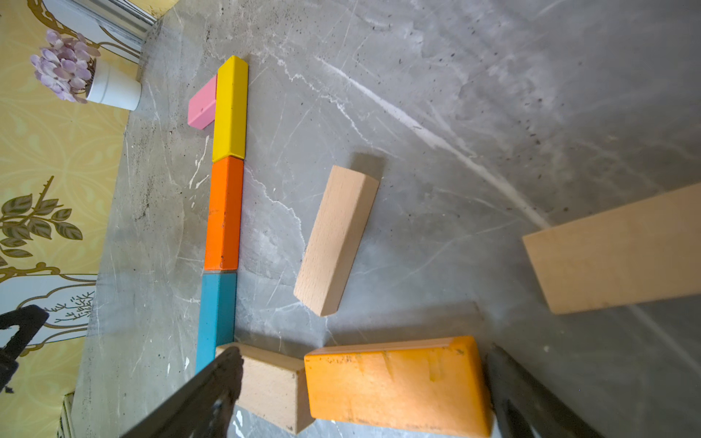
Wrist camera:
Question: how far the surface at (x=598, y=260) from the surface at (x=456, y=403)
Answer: roughly 6.5 cm

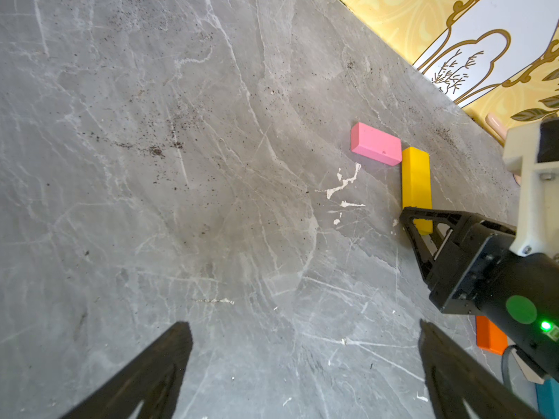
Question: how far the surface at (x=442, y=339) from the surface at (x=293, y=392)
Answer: roughly 13.1 cm

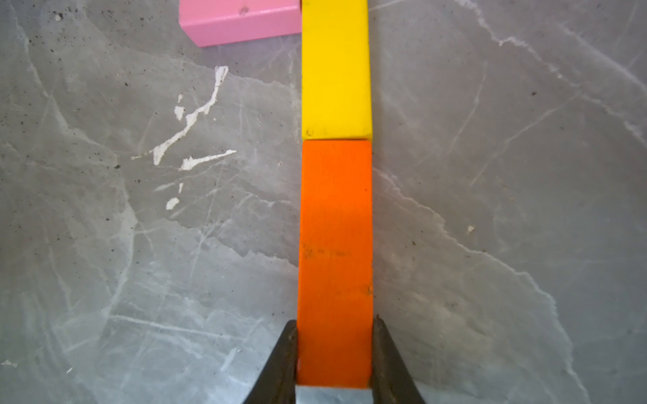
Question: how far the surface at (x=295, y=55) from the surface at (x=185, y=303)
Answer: roughly 12.9 cm

